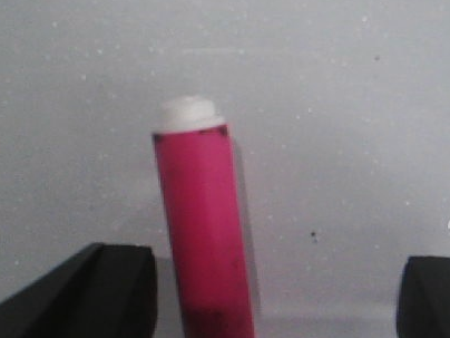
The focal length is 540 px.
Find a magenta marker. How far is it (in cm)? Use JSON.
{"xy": [194, 144], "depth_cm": 10.9}
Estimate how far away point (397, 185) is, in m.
0.124
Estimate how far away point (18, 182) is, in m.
0.122
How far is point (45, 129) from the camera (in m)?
0.121
